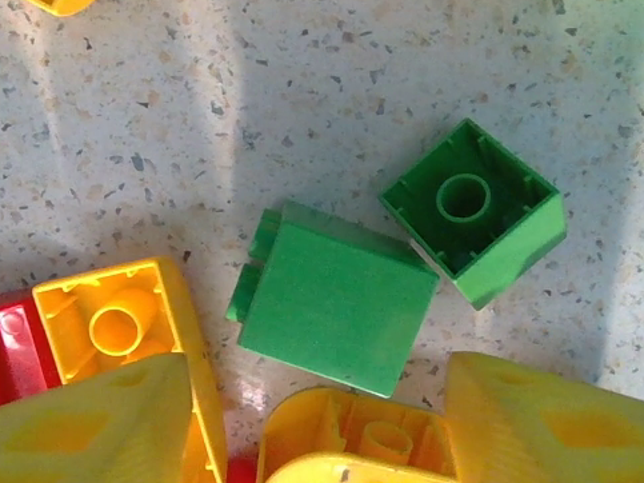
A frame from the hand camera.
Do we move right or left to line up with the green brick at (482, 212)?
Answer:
I'm going with right.
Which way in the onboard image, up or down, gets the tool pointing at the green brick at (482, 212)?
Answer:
Up, in the image.
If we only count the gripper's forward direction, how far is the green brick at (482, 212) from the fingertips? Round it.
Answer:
About 4 cm, forward only.
